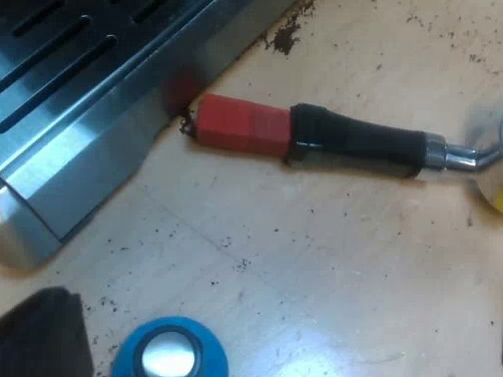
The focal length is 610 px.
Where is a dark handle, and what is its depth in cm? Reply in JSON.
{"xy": [361, 144], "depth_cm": 30.9}
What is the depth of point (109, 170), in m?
0.280
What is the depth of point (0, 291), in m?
0.280
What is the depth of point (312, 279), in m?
0.303
